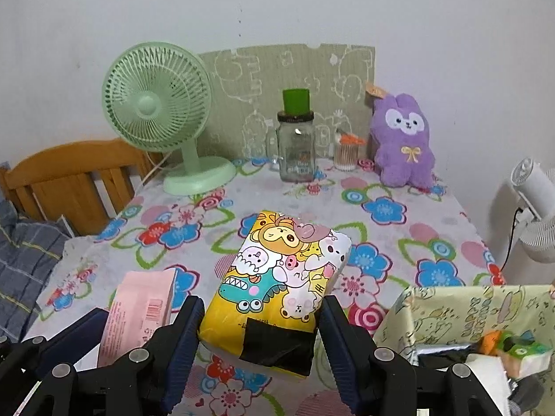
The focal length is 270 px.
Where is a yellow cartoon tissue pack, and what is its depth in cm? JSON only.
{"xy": [261, 314], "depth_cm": 10.8}
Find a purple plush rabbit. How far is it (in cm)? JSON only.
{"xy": [399, 125], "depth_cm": 47.4}
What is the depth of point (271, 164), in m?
0.638
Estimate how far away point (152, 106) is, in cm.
39.6
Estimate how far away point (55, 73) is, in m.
0.554
